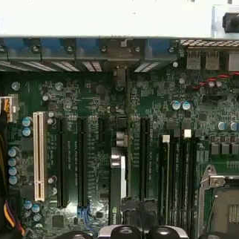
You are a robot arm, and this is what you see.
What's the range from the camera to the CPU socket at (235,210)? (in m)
Somewhere near 0.299 m.
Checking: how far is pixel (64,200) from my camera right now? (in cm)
Its depth is about 29.1 cm.
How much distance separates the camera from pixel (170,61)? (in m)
It's about 0.189 m away.
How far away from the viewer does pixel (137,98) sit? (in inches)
Approximately 11.4 in.
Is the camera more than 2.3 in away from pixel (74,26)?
yes
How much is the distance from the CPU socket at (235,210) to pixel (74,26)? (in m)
0.256 m or so.
